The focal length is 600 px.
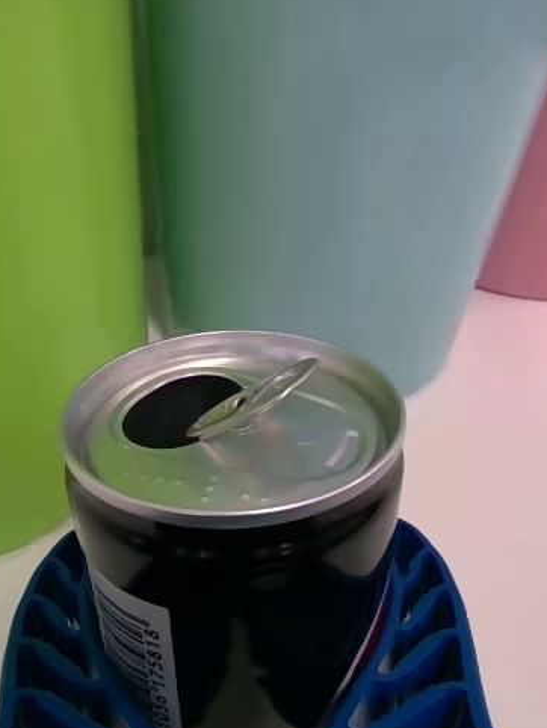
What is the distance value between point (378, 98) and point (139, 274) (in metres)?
0.096

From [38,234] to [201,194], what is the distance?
7.6 centimetres

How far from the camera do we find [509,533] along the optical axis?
0.728 ft

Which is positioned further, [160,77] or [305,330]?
[305,330]

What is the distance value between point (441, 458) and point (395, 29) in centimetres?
16.3

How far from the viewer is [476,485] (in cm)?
23.8

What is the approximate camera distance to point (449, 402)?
10.79 inches

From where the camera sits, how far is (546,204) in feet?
0.979

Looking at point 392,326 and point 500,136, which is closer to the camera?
point 500,136

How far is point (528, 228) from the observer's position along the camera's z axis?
12.20 inches

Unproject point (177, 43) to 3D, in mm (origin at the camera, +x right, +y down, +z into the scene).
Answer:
(-29, -98, 174)

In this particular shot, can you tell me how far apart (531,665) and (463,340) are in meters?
0.162

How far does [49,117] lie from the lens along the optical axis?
129 mm

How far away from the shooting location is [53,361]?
16.9cm

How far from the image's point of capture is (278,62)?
0.163 meters

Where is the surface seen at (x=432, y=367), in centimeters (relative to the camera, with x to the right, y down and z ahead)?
(7.2, 0.1, 27.3)

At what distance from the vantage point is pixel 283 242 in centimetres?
20.3

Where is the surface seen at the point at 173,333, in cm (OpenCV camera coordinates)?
(-4.8, -1.5, 27.9)

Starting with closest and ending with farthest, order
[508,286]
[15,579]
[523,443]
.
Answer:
1. [15,579]
2. [523,443]
3. [508,286]

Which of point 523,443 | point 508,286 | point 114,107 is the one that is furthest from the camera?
point 508,286

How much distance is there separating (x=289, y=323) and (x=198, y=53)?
3.90 inches

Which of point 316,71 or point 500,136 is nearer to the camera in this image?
point 316,71

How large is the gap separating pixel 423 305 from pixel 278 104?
0.099 meters
